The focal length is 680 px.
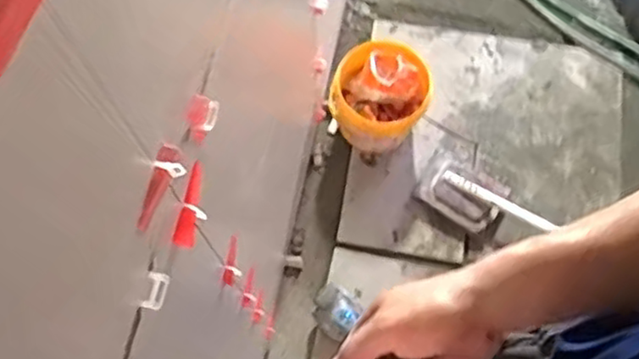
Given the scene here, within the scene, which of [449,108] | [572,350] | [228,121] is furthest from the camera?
[449,108]

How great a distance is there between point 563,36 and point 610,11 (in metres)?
0.162

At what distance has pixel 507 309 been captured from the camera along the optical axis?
45.7 cm

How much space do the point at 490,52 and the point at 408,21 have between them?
0.840ft

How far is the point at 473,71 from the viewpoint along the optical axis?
1.958 meters

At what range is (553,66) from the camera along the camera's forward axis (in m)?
1.968

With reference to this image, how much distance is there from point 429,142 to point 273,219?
487mm

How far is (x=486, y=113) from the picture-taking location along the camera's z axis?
1.923 m

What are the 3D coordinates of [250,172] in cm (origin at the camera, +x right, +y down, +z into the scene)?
(-17.8, -1.9, 175.4)

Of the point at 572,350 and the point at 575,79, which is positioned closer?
the point at 572,350

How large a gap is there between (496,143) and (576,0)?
1.705 feet

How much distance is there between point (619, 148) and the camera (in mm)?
1878

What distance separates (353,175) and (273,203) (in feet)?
0.775

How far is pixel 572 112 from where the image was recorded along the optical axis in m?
1.914

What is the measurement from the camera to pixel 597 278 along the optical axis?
1.485ft

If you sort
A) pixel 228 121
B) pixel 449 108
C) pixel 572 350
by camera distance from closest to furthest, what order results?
pixel 572 350, pixel 228 121, pixel 449 108

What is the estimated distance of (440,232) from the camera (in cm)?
183.0

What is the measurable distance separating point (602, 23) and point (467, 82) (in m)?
0.454

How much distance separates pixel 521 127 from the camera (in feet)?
6.280

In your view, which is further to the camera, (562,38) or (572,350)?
(562,38)

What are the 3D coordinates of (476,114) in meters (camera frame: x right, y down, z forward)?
(0.445, -0.183, 1.922)

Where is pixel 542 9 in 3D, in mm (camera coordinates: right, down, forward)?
(662, -504, 2014)
